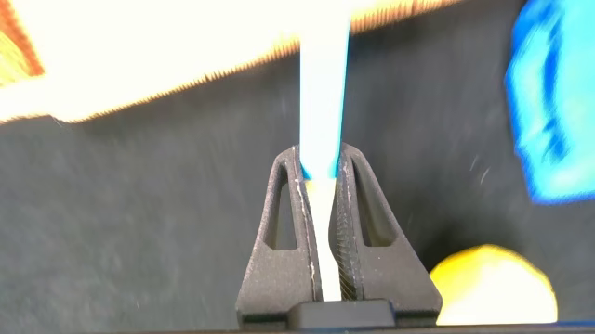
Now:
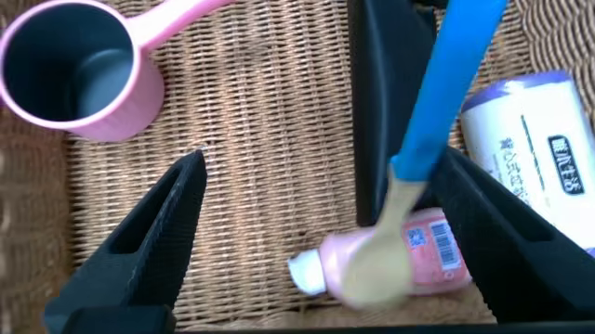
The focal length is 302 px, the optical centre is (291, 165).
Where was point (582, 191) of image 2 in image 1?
out of view
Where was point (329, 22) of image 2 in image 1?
out of view
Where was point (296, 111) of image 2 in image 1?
out of view
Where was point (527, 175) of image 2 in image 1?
out of view
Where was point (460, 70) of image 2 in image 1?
moved
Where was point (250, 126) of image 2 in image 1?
out of view
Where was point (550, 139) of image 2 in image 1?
out of view
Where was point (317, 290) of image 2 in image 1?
out of view
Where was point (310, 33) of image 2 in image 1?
out of view
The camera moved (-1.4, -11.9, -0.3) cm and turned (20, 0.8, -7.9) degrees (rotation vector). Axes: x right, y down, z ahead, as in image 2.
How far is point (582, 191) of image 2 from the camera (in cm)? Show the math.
Same point in image 1: out of view, so can't triangulate
Estimated depth ≈ 16.8 cm
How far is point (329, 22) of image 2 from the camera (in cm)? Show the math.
Same point in image 1: out of view, so can't triangulate
Estimated depth ≈ 25.2 cm
